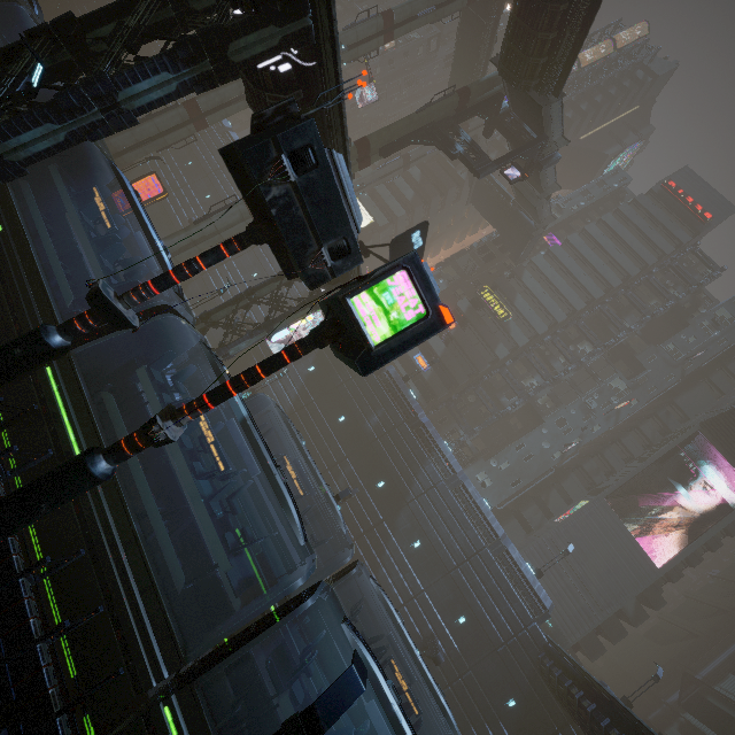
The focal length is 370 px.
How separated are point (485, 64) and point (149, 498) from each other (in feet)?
177

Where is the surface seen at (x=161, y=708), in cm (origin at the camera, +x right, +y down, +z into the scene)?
(-406, 671, 724)

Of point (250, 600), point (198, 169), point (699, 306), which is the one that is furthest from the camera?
point (699, 306)

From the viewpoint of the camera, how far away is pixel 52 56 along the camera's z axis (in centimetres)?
968

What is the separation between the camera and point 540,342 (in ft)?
153

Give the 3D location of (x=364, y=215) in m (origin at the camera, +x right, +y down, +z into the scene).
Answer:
(-0.42, -22.02, 53.19)

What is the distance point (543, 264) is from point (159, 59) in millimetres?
48638

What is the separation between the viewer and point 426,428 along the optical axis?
3319 cm

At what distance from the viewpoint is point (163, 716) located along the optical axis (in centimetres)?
720

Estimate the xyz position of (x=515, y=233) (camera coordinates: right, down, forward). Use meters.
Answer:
(18.91, -17.15, 47.09)

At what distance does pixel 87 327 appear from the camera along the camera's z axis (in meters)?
6.23

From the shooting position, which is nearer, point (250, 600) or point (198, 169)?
point (250, 600)

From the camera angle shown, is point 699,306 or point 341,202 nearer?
point 341,202

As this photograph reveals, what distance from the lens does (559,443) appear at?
44000 millimetres

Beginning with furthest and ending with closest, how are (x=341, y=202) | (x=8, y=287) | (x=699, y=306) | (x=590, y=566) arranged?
(x=699, y=306)
(x=590, y=566)
(x=8, y=287)
(x=341, y=202)

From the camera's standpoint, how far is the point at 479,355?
4466 cm

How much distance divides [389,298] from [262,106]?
424 inches

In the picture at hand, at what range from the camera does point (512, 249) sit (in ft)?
159

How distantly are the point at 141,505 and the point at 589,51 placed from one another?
85.4m

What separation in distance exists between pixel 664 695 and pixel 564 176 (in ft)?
264

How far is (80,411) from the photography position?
9.19 meters

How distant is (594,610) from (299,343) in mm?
46994

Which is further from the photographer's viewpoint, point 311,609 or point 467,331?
point 467,331
